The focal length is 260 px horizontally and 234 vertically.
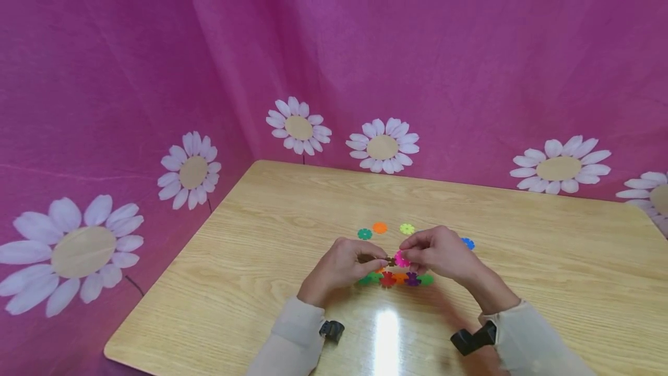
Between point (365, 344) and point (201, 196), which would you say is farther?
point (201, 196)

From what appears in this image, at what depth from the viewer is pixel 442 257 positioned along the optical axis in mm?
369

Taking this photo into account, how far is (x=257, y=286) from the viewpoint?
1.677 ft

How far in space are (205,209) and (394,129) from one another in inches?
19.65

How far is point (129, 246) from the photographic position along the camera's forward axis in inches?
16.63

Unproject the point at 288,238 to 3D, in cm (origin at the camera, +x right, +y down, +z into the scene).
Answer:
(-9.2, 12.6, 58.9)

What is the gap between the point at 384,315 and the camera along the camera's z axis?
45.7 cm

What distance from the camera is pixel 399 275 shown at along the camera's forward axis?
1.611 feet

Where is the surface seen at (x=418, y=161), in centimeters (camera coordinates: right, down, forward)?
(23.0, -7.6, 68.0)

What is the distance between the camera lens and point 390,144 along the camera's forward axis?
2.165 ft

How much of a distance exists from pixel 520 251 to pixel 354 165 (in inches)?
17.37

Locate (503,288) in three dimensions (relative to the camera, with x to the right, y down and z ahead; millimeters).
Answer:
(218, 140, 328)

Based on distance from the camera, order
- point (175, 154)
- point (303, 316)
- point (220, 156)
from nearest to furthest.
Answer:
1. point (303, 316)
2. point (175, 154)
3. point (220, 156)

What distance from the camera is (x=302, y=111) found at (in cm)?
65.7

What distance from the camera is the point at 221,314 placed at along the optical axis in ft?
1.552

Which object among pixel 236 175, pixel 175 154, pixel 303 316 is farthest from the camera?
pixel 236 175

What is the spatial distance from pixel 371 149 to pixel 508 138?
1.007 ft

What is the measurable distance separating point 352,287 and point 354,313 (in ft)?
0.160

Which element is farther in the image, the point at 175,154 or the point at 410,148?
the point at 410,148

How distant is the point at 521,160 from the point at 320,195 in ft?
1.599

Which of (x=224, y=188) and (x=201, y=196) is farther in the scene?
(x=224, y=188)

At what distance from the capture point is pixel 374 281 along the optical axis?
498mm

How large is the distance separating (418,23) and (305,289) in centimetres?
53.7
